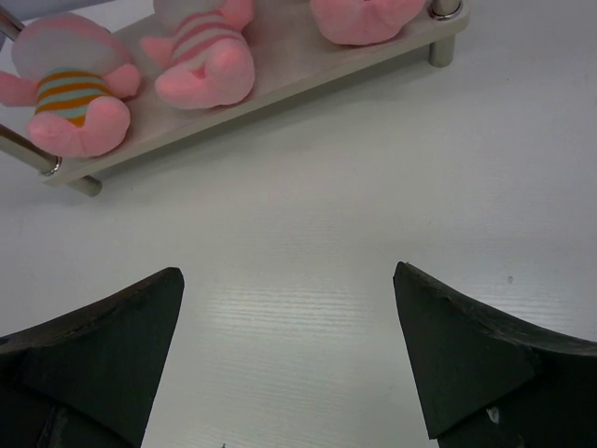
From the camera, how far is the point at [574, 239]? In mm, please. 305 millimetres or so.
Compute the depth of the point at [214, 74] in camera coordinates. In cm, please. It's roughly 31.7 centimetres from the lens.
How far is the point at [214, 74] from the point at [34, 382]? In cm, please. Around 29.8 centimetres.
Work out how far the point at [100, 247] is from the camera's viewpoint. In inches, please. 17.8 inches or so.
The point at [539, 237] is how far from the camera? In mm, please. I'd estimate 313 millimetres.
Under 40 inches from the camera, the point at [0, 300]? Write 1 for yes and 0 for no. 1
